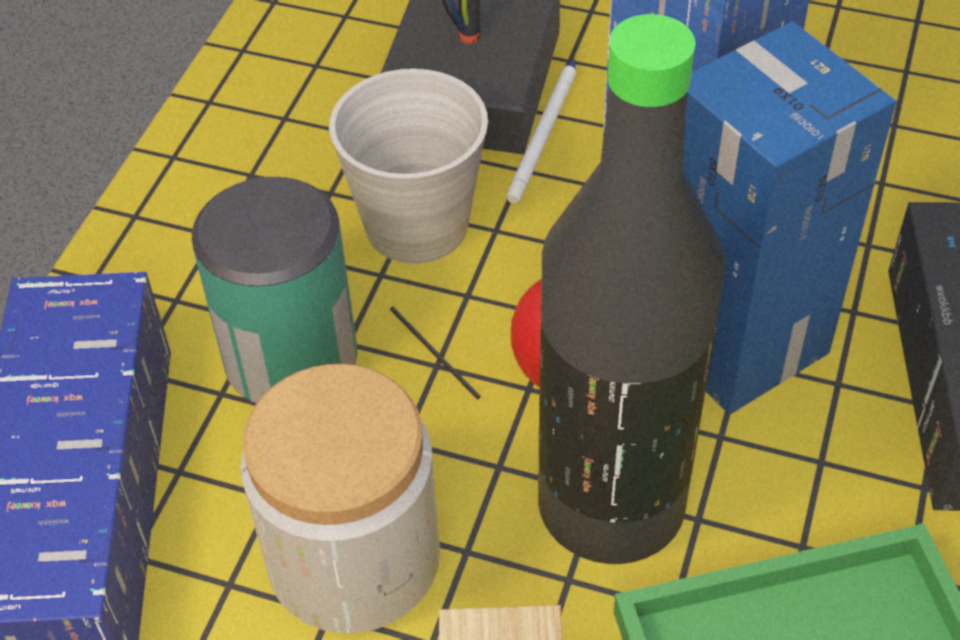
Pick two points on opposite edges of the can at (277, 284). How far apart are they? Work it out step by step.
Real size ≈ 7.1 cm
Edges: (207, 303), (345, 267)
Apparent size = √((345 − 207)² + (303 − 267)²) = 143 px
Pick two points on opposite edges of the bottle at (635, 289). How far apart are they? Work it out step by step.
Real size ≈ 7.3 cm
Edges: (541, 287), (721, 291)
Apparent size = √((721 − 541)² + (291 − 287)²) = 180 px
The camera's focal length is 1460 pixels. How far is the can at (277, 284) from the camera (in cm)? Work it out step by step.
Distance = focal length × real size ÷ apparent size = 1460 × 7.1 ÷ 143 = 72.5 cm
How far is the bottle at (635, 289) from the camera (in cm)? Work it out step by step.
Distance = focal length × real size ÷ apparent size = 1460 × 7.3 ÷ 180 = 59.2 cm
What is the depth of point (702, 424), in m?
0.777
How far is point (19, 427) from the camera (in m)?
0.700
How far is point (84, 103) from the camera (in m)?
2.075
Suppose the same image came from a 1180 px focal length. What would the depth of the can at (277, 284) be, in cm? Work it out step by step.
Distance = focal length × real size ÷ apparent size = 1180 × 7.1 ÷ 143 = 58.6 cm
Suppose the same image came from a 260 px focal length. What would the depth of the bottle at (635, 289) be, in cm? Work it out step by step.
Distance = focal length × real size ÷ apparent size = 260 × 7.3 ÷ 180 = 10.5 cm
